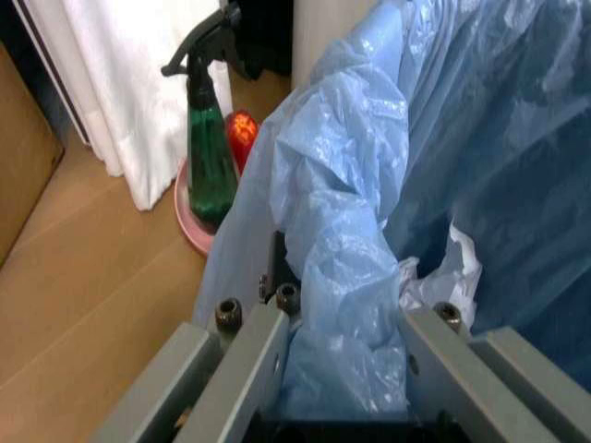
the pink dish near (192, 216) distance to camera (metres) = 0.441
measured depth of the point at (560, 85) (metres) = 0.158
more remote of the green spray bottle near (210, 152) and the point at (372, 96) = green spray bottle near (210, 152)
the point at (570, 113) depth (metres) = 0.163
